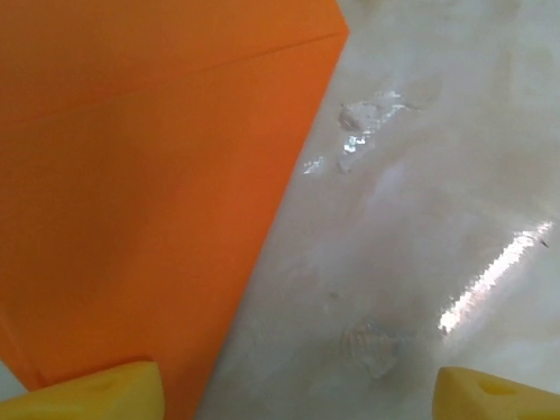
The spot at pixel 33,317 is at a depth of 8.9cm.
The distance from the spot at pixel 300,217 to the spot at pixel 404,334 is 3.9cm.
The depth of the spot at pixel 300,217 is 10.8cm.
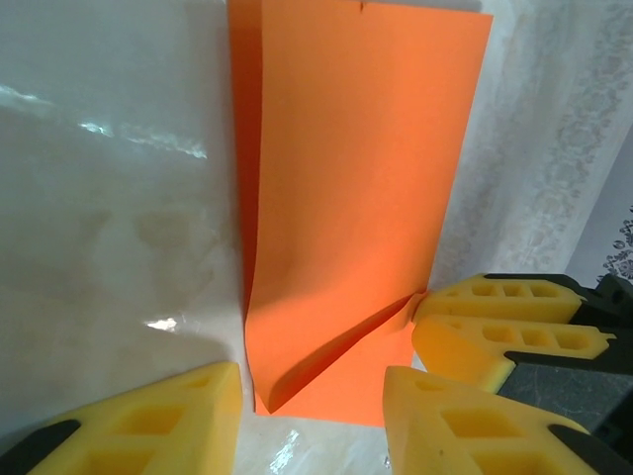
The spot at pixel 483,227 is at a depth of 19.8cm.
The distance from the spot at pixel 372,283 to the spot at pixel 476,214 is 8.7cm.
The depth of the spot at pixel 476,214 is 18.3cm.
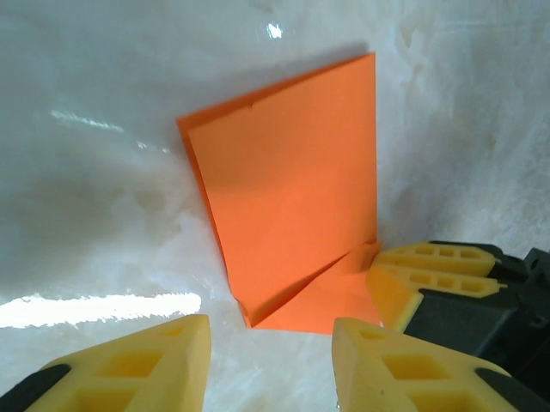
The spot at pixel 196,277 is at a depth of 13.2cm.
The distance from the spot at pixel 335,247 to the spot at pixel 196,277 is 7.9cm.
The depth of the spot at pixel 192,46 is 10.3cm.
